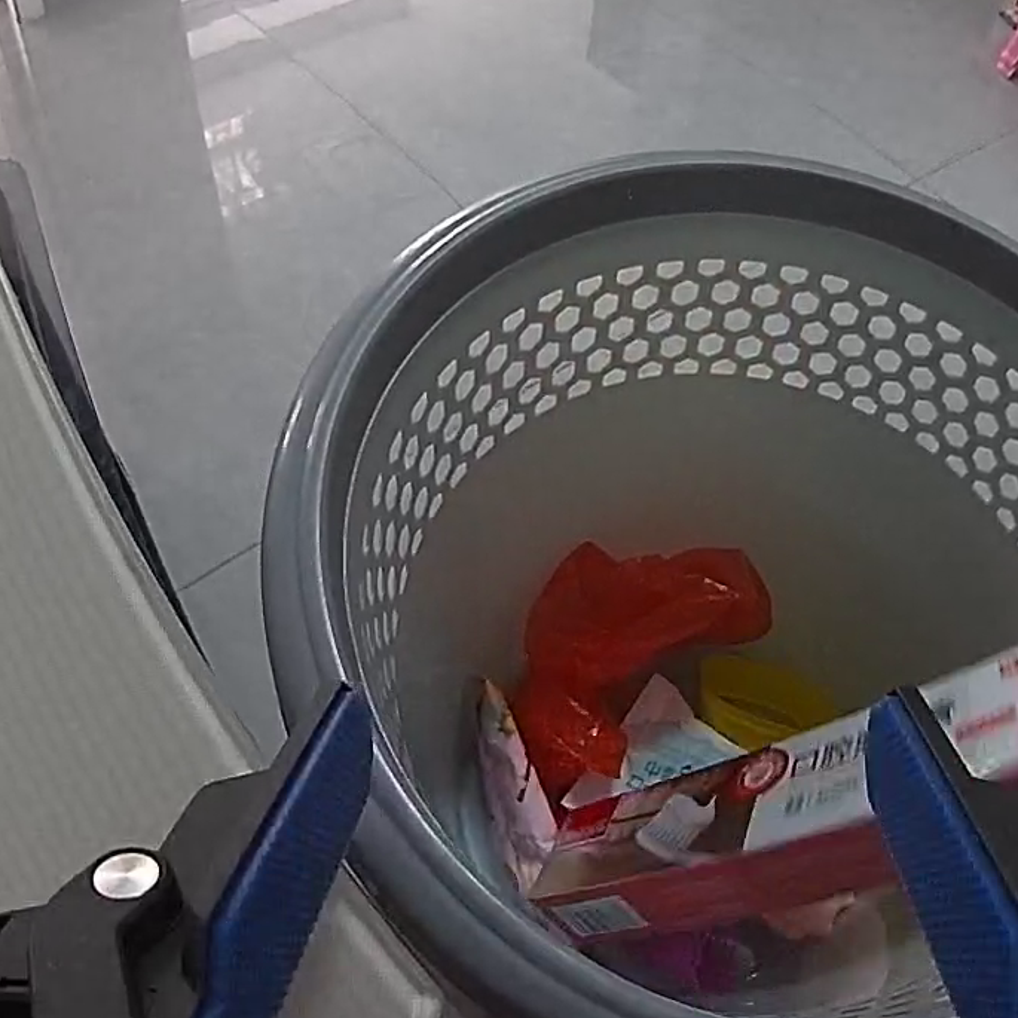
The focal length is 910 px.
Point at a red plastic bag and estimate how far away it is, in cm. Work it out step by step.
Location: (607, 621)
Opposite edges: (520, 733), (715, 548)
Span in the image = √((715 − 520)² + (733 − 548)²) = 269 px
Actual span ≈ 11.2 cm
Distance = focal length × actual span / span in the image = 910 × 11.2 / 269 = 37.9 cm
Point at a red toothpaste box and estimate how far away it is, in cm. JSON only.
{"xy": [772, 830], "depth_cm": 27.2}
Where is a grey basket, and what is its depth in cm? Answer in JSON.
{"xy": [797, 366], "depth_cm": 31.3}
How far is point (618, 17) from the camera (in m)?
1.79
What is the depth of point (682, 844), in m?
0.30
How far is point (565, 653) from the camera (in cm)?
37.0
